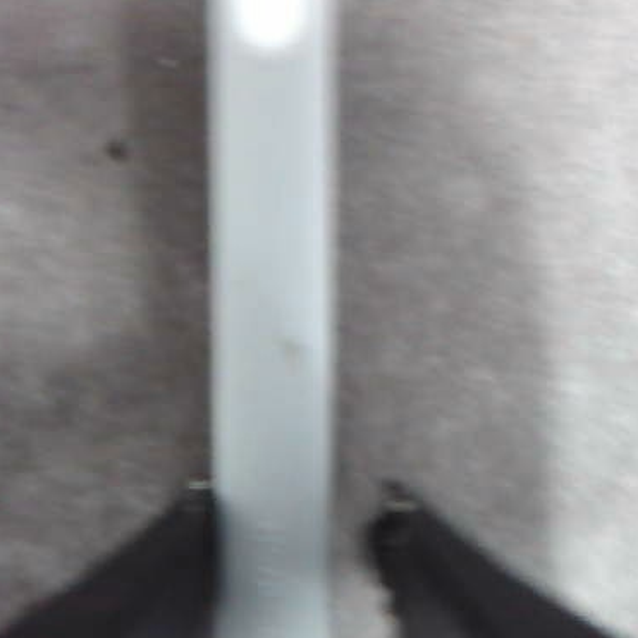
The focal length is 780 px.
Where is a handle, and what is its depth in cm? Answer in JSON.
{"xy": [270, 282], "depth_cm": 12.2}
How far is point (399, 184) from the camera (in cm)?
14.6
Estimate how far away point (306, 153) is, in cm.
12.3
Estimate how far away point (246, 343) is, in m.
0.12
